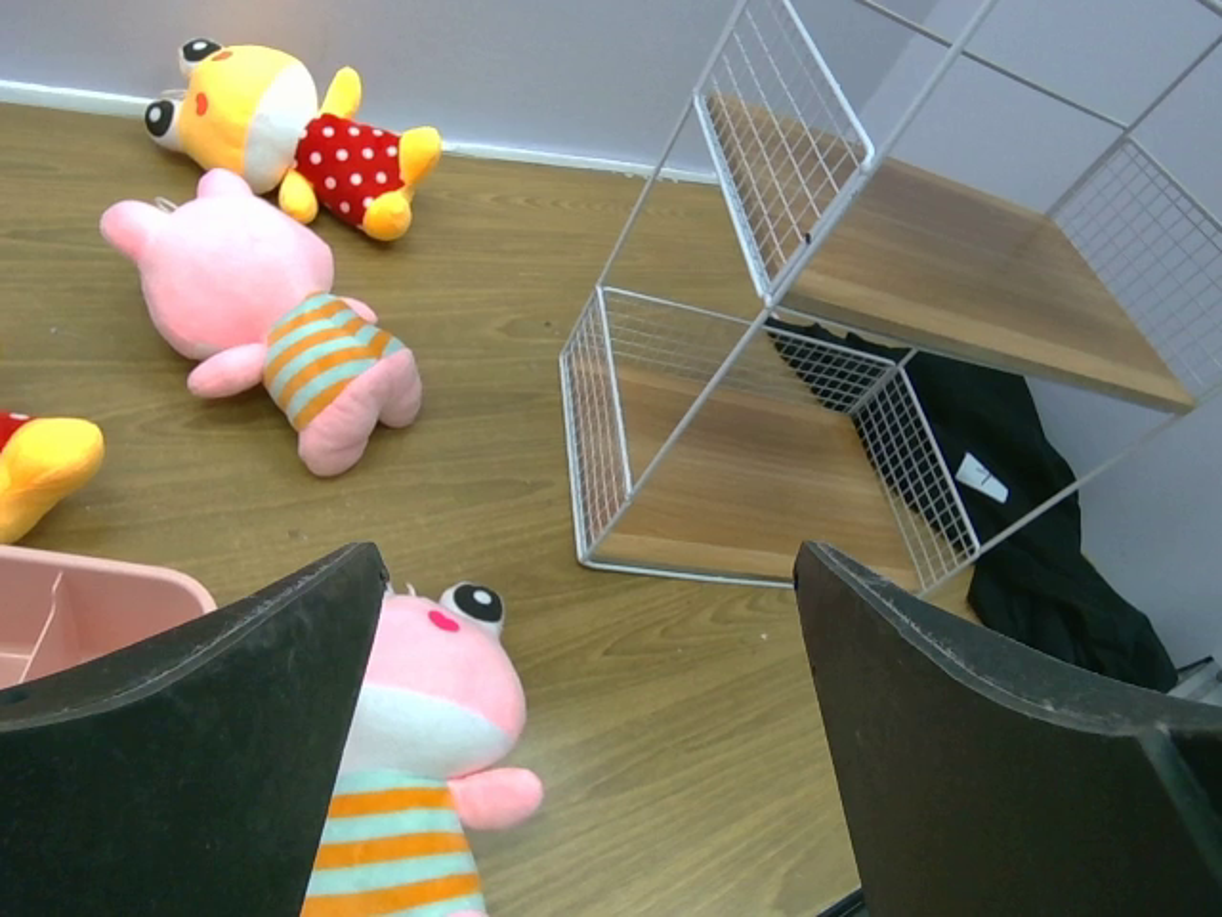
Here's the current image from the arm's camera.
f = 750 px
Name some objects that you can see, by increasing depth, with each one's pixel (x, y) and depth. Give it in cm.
pink plastic bin: [58, 612], 31.0 cm
pink plush toy: [440, 703], 32.8 cm
yellow plush toy: [42, 461], 34.3 cm
pink plush toy: [235, 285], 43.8 cm
yellow plush toy: [254, 113], 54.0 cm
white wire shelf rack: [701, 438], 61.8 cm
black cloth: [1037, 587], 65.2 cm
white wire shelf rack: [1156, 249], 71.5 cm

